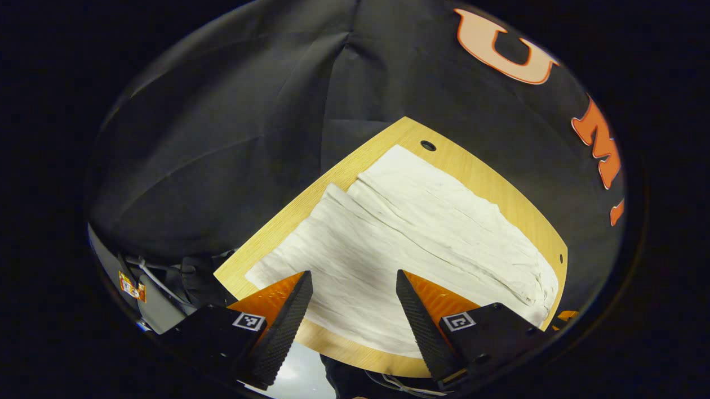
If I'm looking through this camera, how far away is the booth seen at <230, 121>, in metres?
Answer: Approximately 0.354m
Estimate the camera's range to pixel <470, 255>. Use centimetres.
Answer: Approximately 28.3cm
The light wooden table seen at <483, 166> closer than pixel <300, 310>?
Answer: No
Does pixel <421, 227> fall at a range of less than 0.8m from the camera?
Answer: Yes
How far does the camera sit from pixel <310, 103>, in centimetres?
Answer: Approximately 47.6cm
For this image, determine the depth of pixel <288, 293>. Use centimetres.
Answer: Approximately 10.3cm
